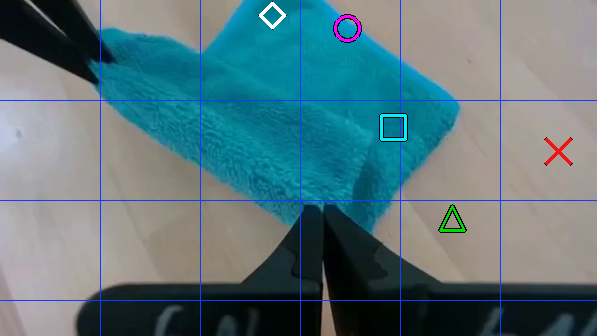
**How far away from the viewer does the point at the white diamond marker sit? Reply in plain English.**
Along the camera's viewing axis, the point at the white diamond marker is 7.2 in out.

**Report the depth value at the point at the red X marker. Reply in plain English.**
Along the camera's viewing axis, the point at the red X marker is 6.0 in out.

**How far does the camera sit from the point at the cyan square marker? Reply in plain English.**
The depth of the point at the cyan square marker is 6.3 in.

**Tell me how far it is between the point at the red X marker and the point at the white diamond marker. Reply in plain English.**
The 3D distance between the point at the red X marker and the point at the white diamond marker comes to 6.8 in.

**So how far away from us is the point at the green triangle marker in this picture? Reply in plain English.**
As far as I can tell, the point at the green triangle marker is 6.1 in from the camera.

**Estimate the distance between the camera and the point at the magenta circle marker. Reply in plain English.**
The point at the magenta circle marker appears at a camera distance of 6.9 in.

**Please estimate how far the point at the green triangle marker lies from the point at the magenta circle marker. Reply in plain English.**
The segment joining the point at the green triangle marker and the point at the magenta circle marker has a length of 4.7 in.

